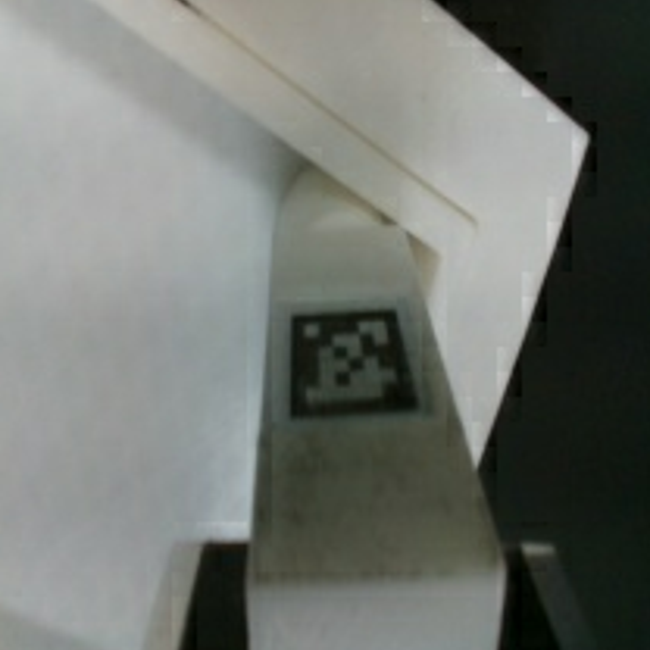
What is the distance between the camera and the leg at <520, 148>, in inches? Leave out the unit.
4.4

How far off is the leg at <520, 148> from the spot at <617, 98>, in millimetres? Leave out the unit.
50

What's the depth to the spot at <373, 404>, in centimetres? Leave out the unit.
7.5

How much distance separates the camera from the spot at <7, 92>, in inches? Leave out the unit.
4.9

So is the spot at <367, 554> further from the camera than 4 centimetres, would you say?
yes

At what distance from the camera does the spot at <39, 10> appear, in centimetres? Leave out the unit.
12.0

